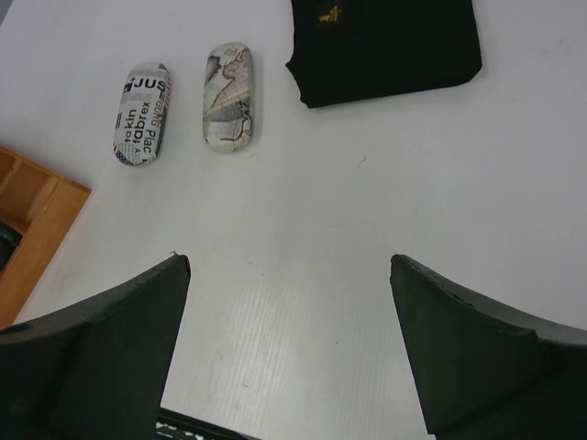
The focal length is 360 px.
Along the approach vector, what's the offset from the TCP to the map-print oval case at pixel (x=229, y=68) (metres)?

approximately 0.358 m

Sideways, where's the map-print oval case at pixel (x=229, y=68) compared to the fingertips (metres)?

0.078 m left

